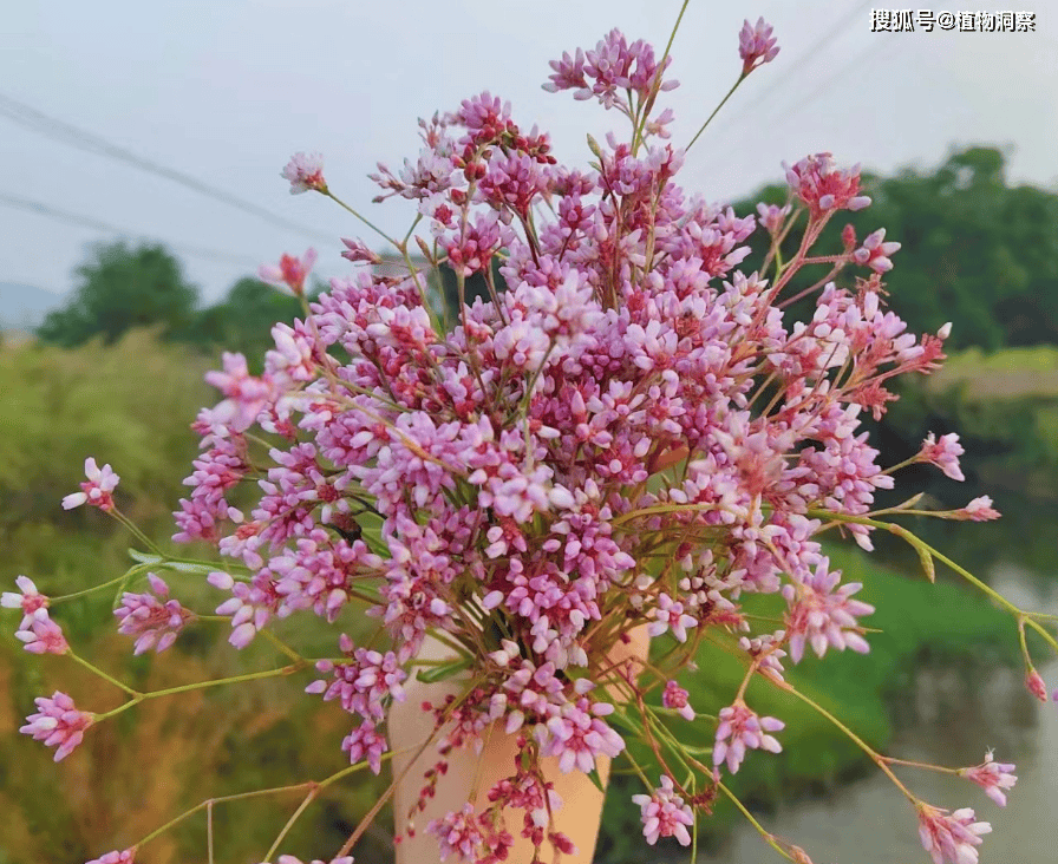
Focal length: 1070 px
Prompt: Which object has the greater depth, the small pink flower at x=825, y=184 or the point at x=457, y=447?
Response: As for the small pink flower at x=825, y=184 and the point at x=457, y=447, the farther away is the small pink flower at x=825, y=184.

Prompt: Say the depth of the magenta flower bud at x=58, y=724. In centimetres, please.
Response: From the lens, the magenta flower bud at x=58, y=724 is about 22.7 cm away.

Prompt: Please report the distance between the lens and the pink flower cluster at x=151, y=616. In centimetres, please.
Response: The camera depth at the pink flower cluster at x=151, y=616 is 23.5 cm.

